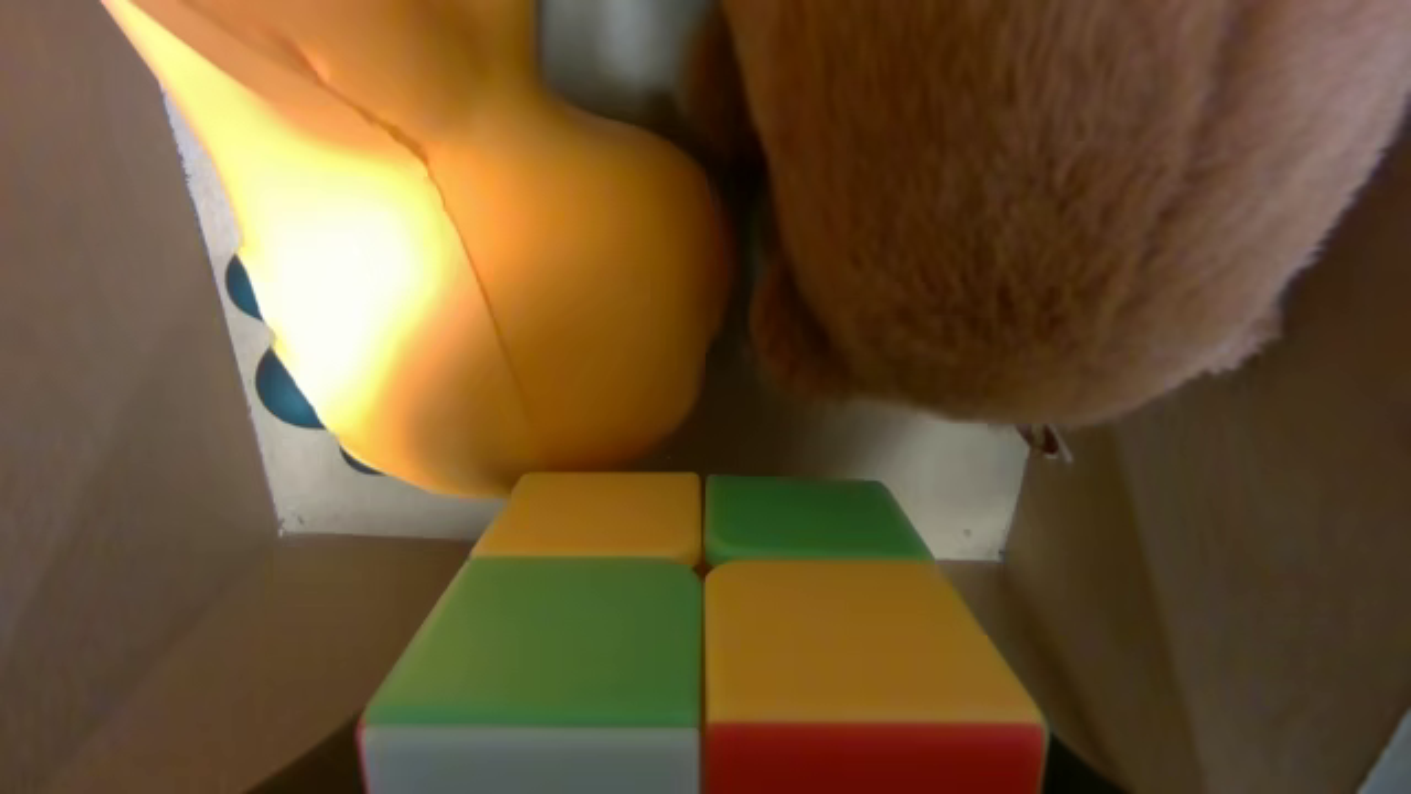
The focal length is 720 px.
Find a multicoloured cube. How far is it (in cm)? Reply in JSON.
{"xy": [552, 695], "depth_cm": 5.8}
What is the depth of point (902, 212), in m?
0.063
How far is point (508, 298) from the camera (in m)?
0.093
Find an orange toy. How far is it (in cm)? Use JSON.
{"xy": [481, 250], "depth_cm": 8.9}
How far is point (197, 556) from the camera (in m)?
0.150
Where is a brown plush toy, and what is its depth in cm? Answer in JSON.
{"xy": [1070, 173], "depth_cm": 5.4}
